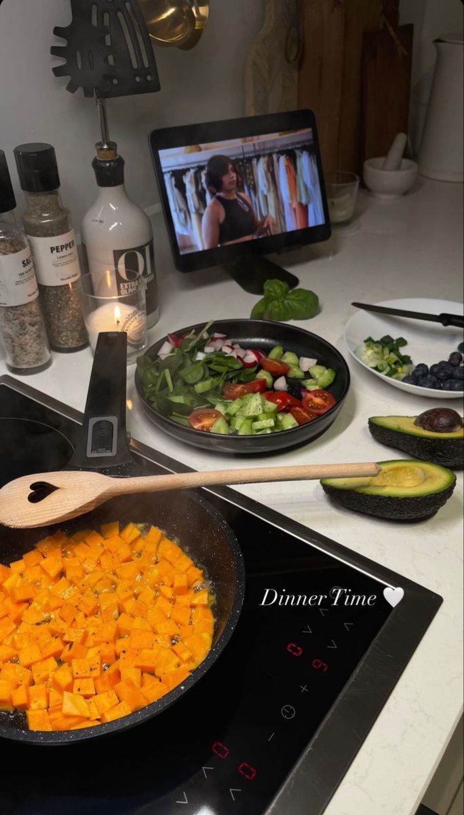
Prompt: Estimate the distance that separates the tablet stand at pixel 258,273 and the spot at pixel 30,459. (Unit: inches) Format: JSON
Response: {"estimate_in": 18.7}

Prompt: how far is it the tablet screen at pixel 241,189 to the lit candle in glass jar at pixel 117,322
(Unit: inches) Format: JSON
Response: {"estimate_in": 10.3}

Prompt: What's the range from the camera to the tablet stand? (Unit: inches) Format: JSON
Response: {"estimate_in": 49.1}

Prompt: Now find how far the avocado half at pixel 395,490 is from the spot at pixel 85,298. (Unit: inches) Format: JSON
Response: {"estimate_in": 17.0}

